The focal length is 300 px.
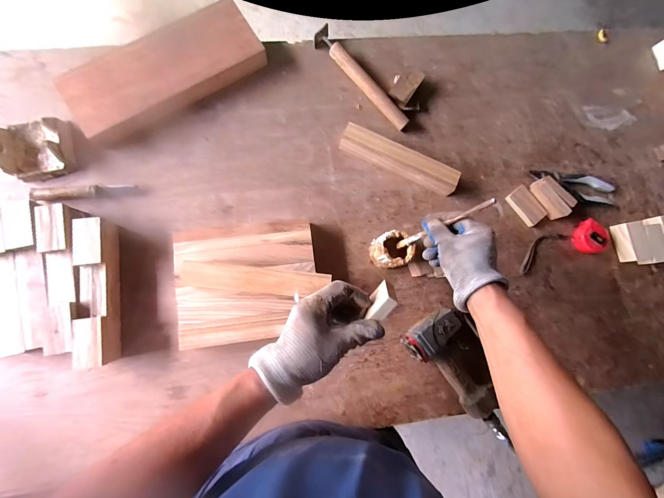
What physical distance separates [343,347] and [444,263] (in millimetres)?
183

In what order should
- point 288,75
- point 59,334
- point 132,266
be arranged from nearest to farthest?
point 59,334 → point 132,266 → point 288,75

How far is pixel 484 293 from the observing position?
377mm

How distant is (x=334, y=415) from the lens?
55.6cm

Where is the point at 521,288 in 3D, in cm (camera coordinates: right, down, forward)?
(39.1, 8.2, 61.6)

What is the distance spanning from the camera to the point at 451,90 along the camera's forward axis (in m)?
0.665

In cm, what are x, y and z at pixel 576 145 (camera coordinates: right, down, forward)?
(56.0, -23.7, 68.3)

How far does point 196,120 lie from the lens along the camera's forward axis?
61.0 cm

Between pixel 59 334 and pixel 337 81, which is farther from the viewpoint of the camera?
pixel 337 81

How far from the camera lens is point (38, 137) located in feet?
1.873

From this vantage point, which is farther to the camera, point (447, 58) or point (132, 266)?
point (447, 58)

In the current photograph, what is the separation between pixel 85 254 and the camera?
0.519 meters

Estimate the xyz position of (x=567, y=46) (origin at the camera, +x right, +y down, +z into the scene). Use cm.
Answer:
(53.7, -46.1, 68.3)

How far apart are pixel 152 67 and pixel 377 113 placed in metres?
0.457

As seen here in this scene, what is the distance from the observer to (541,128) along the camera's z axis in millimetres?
669

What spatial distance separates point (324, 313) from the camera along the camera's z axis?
360 millimetres

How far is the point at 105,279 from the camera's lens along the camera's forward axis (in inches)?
20.64

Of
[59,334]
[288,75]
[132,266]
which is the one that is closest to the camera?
[59,334]

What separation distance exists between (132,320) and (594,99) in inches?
43.26

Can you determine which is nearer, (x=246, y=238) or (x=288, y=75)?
(x=246, y=238)

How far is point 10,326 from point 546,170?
1.076 m

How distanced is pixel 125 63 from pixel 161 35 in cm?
9.0

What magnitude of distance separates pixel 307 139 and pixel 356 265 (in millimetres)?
286
